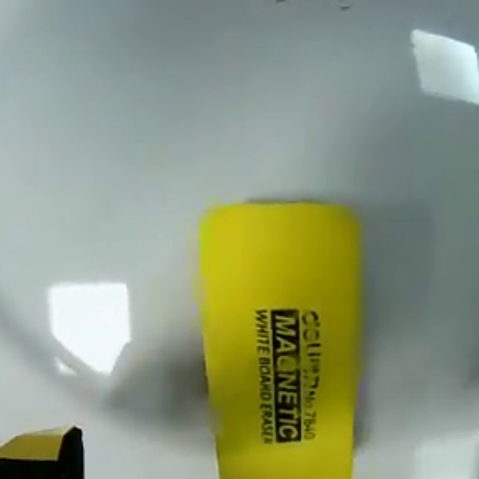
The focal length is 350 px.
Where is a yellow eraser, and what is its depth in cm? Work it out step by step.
Pixel: (278, 263)
Opposite edges: (205, 356), (358, 356)
Span in the image = 358 - 205 = 153 px
Real span ~ 4.9 cm
Depth = focal length * real span / span in the image = 350 * 4.9 / 153 = 11.2 cm
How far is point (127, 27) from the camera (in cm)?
11.4
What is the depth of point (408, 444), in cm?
14.4
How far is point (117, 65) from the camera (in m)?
0.116
